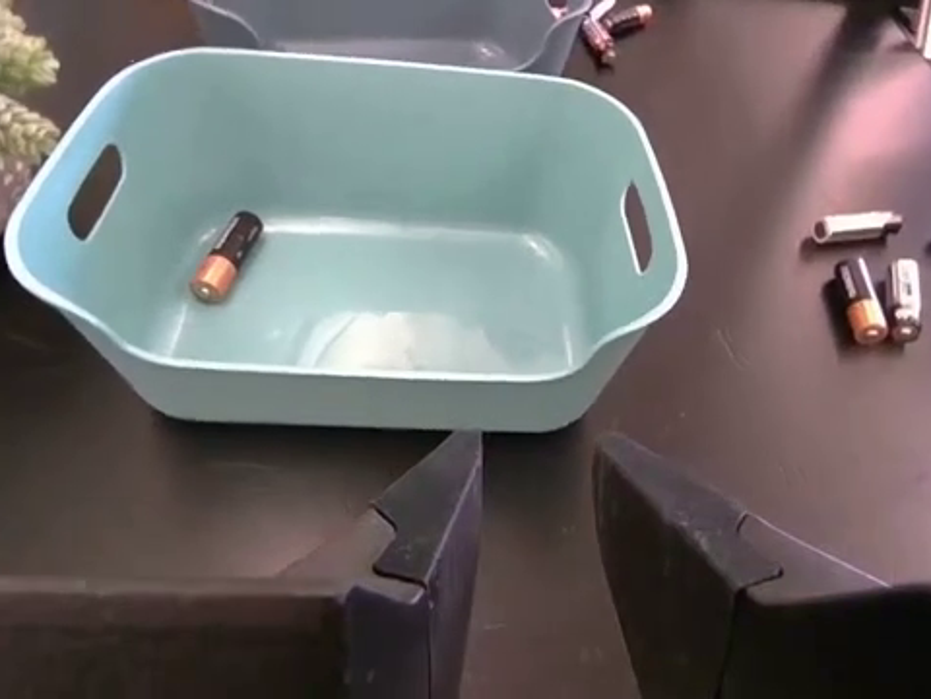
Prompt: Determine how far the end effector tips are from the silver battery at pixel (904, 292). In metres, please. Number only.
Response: 0.282

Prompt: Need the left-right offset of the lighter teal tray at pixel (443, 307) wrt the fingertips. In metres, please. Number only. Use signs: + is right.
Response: -0.027

